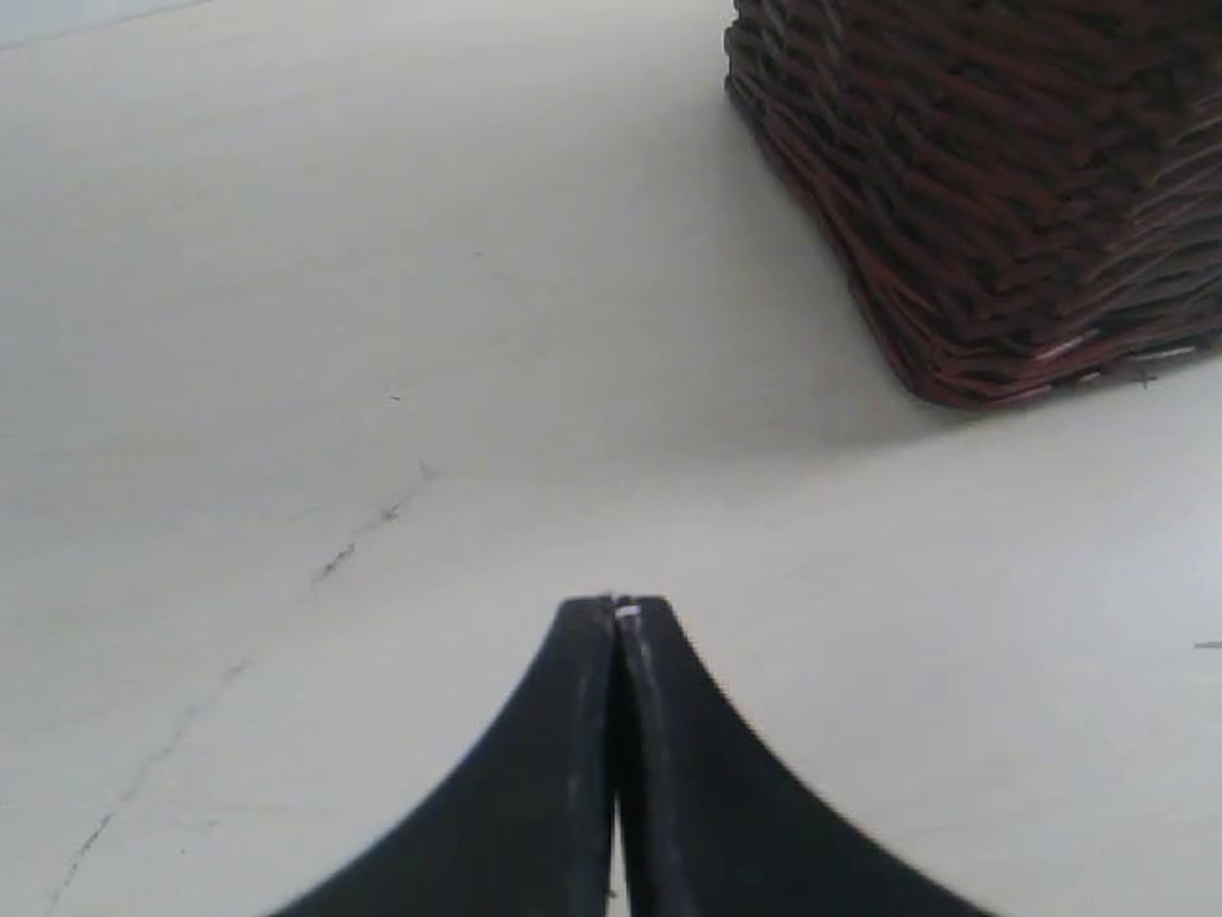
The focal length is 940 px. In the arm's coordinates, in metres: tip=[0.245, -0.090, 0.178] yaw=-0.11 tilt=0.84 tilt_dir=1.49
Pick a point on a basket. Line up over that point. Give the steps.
Basket: at (993, 172)
Going straight down, the gripper lands at: (633, 813)
Error right in the image ≈ 0.118 m
Error up in the image ≈ 0.180 m
Image right, in the arm's axes = (cos(yaw), sin(yaw)) = (cos(-0.11), sin(-0.11)) = (0.994, -0.110)
Image up, in the arm's axes = (-sin(yaw), cos(yaw)) = (0.110, 0.994)
Move = error right × image right + error up × image up = 0.118 × (0.994, -0.110) + 0.180 × (0.110, 0.994) = (0.137, 0.166) m
New position = tip + move = (0.245, -0.090) + (0.137, 0.166) = (0.382, 0.076) m
Distance to move = √(0.137² + 0.166²) = 0.215 m
Lined up already (within 0.02 m)? 0.215 ≥ 0.02, so no
